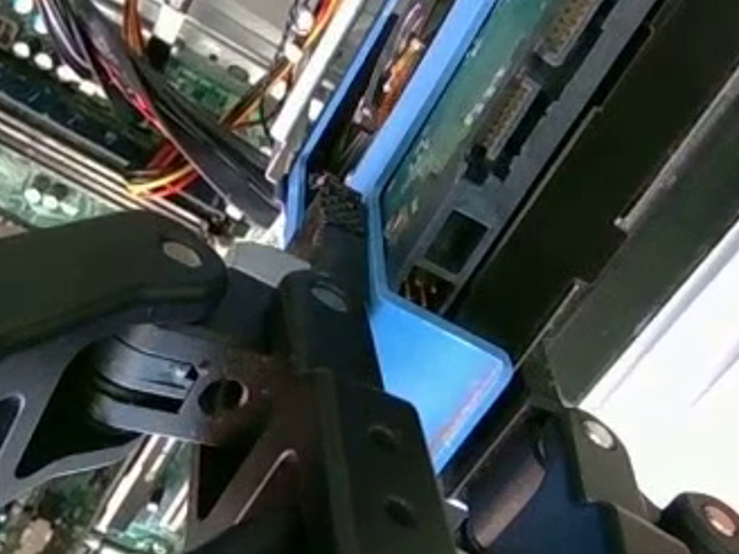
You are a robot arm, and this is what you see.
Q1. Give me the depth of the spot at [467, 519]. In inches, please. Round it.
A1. 5

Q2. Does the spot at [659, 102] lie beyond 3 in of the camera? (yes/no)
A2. yes

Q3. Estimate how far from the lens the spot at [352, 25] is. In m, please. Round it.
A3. 0.22

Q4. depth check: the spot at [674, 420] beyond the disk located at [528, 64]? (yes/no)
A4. yes

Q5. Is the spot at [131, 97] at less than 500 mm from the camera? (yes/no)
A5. yes

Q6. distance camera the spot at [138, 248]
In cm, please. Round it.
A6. 11

